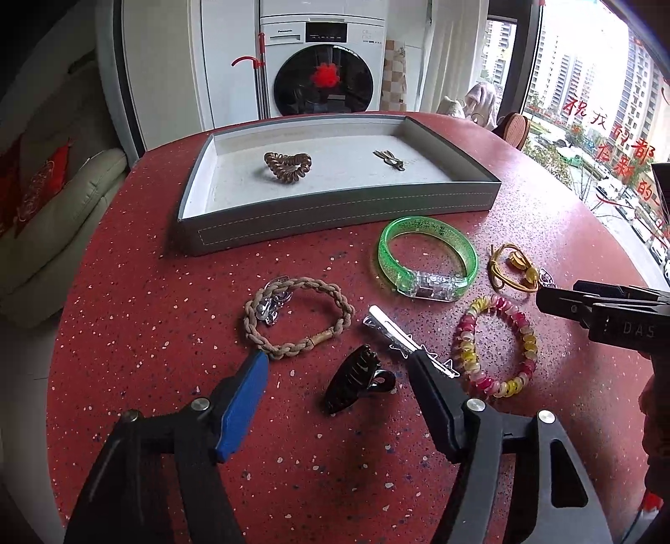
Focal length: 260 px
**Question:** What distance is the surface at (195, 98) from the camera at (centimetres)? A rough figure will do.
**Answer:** 64 cm or so.

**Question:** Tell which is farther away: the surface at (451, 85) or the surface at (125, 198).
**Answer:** The surface at (451, 85) lies farther out.

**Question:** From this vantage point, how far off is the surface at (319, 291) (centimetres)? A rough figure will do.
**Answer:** Estimated at 15 cm.

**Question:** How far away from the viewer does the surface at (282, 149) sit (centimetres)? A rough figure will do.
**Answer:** I'd say 30 cm.

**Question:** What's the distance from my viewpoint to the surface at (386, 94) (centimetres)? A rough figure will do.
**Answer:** Roughly 112 cm from the viewpoint.

